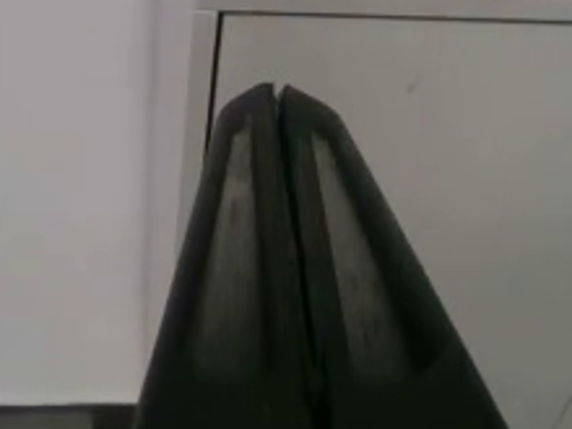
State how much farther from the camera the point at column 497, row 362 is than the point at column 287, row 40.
Roughly 7.7 inches
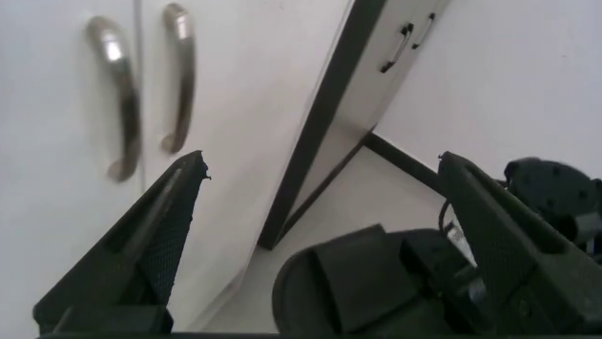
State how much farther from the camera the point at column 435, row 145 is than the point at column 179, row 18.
Roughly 41.0 inches
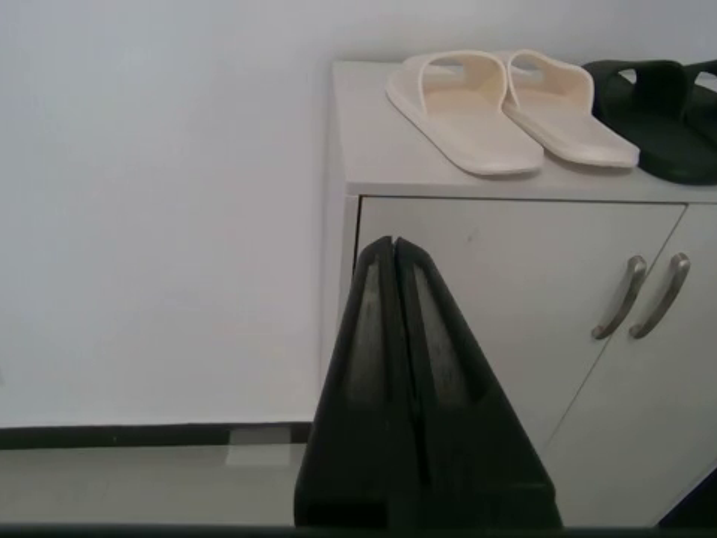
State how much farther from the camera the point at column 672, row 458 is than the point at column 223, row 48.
Roughly 3.5 inches
